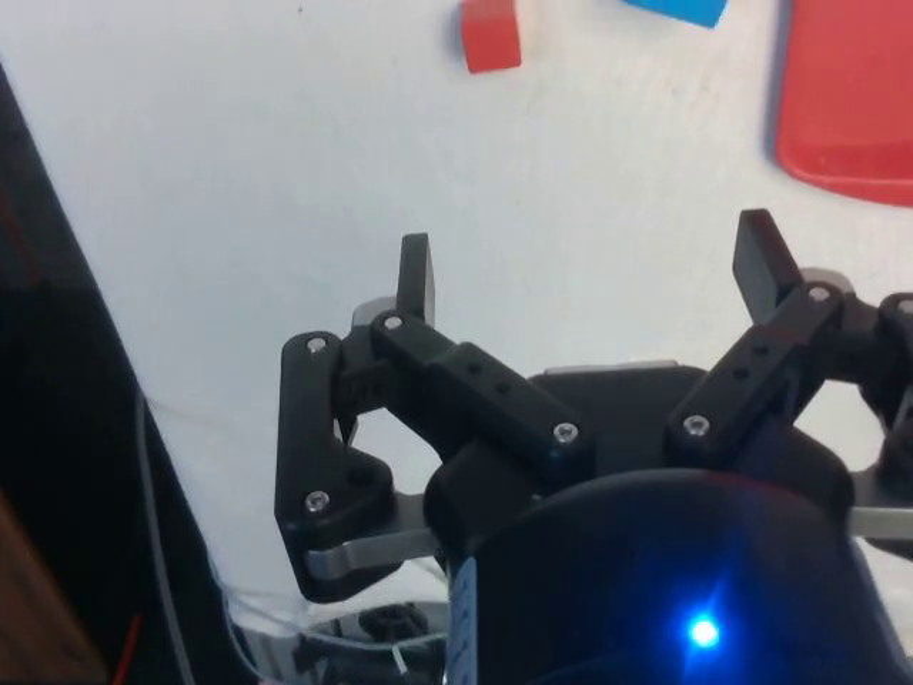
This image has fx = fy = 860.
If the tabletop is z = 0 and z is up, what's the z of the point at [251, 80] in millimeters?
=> 0
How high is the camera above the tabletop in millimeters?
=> 476
